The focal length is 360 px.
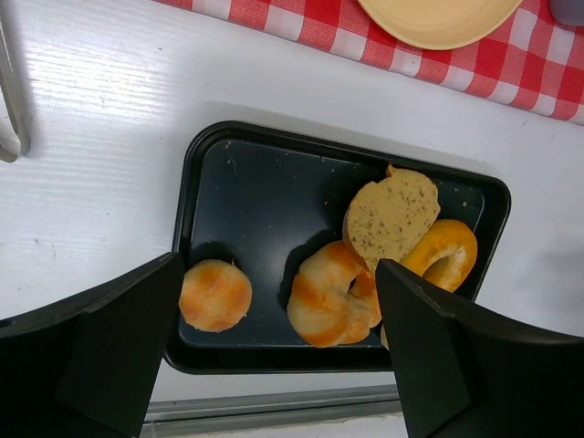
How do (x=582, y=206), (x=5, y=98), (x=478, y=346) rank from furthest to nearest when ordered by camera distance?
1. (x=582, y=206)
2. (x=5, y=98)
3. (x=478, y=346)

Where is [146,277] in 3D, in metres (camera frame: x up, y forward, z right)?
(-0.018, 0.116, -0.047)

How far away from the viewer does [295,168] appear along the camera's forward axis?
32.6 centimetres

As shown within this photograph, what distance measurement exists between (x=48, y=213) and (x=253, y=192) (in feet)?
0.541

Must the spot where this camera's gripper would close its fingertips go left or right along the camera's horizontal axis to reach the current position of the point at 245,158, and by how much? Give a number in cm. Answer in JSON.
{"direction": "left", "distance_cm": 3.4}

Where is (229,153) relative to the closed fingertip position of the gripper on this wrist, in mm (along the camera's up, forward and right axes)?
(75, 156, -47)

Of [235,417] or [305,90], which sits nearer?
[305,90]

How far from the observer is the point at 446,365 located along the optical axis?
0.082m

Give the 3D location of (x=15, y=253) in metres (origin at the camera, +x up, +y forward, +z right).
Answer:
(-0.025, 0.285, -0.222)

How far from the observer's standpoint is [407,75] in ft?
1.046

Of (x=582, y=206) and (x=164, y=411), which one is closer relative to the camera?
(x=164, y=411)

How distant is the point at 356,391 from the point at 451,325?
412 millimetres

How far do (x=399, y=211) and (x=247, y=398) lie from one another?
0.865 feet

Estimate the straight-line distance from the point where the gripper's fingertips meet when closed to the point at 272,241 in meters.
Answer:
0.194

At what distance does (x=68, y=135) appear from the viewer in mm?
269

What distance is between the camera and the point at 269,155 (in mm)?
315

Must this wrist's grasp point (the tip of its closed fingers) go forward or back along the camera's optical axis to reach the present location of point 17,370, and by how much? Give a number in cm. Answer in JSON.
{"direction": "back", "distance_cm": 8.7}

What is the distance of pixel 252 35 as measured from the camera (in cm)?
28.1

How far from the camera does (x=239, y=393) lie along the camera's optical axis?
15.49 inches

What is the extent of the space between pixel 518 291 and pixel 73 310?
1.712 ft

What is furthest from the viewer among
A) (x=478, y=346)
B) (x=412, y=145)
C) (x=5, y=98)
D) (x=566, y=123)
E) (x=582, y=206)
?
(x=582, y=206)

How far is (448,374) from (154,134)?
27.2 cm

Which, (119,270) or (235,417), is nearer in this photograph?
(119,270)

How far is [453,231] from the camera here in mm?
360

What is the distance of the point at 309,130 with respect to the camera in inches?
12.55

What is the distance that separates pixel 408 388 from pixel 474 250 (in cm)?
30.9

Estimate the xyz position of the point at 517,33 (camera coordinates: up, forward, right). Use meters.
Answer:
(0.177, 0.331, 0.211)
